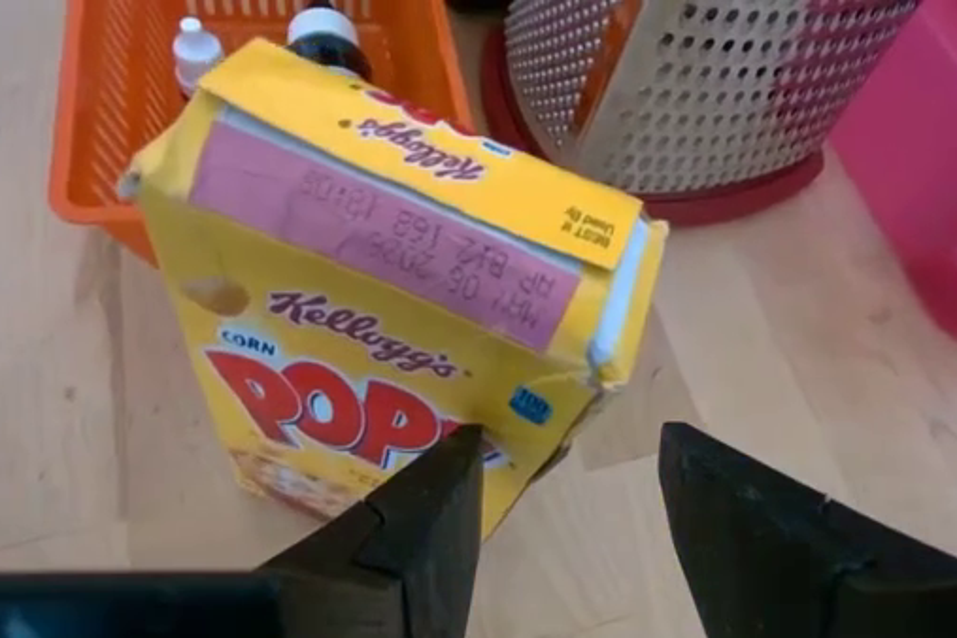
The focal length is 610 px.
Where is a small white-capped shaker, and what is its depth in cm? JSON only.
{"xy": [199, 55], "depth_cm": 18.8}
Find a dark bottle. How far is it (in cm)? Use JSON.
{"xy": [325, 40], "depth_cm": 21.7}
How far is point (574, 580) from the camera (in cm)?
19.6
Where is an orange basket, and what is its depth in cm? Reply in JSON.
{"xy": [119, 93], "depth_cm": 19.1}
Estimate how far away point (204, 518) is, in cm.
17.9
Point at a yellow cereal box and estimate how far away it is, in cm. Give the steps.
Pixel: (408, 274)
Edges: (146, 217), (592, 408)
Size in the image = √((592 - 146)² + (408 - 217)²) = 485 px
Physical size ≈ 7.1 cm
Depth = focal length · physical size / size in the image = 610 · 7.1 / 485 = 8.9 cm
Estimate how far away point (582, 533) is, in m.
0.203
